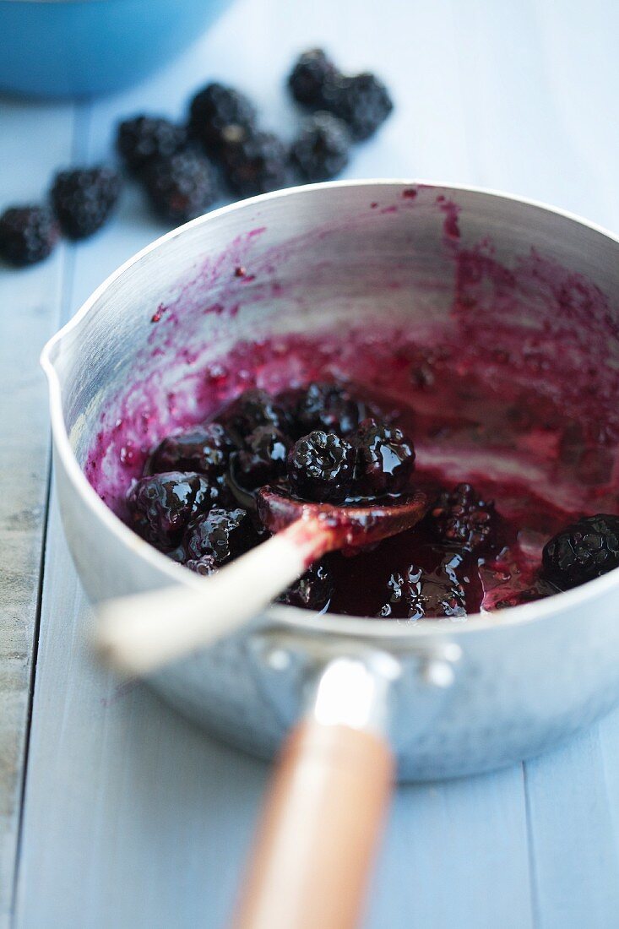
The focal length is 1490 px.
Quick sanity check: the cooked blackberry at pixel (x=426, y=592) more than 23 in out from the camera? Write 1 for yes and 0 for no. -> 0
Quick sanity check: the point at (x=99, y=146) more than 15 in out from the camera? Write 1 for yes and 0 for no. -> 1
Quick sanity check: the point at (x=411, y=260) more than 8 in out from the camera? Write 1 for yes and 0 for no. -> 1
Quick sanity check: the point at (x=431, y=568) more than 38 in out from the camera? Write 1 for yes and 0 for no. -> 0
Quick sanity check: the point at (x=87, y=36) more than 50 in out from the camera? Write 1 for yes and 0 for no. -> 0
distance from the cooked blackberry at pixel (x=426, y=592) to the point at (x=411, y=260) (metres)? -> Around 0.112 m
